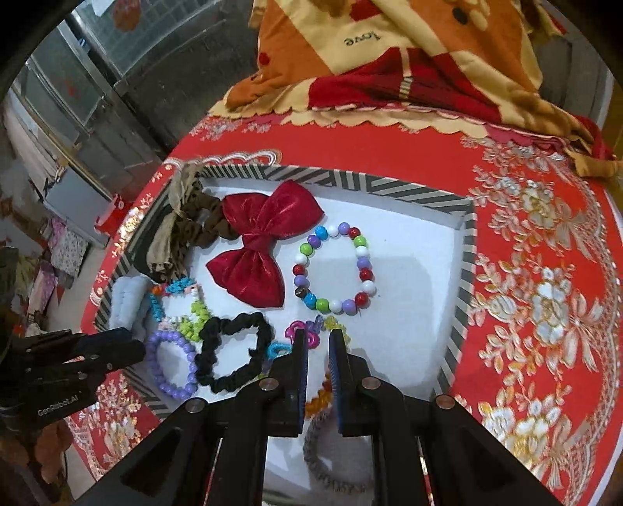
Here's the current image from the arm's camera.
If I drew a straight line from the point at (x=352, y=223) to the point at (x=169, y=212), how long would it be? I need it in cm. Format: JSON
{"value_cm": 19.6}

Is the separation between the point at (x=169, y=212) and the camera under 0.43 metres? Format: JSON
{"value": true}

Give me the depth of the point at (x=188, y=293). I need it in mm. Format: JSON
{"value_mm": 209}

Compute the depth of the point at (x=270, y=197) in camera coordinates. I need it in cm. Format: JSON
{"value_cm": 19.3}

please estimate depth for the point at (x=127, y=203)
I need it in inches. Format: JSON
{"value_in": 69.6}

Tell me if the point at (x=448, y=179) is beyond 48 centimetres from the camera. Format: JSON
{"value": false}

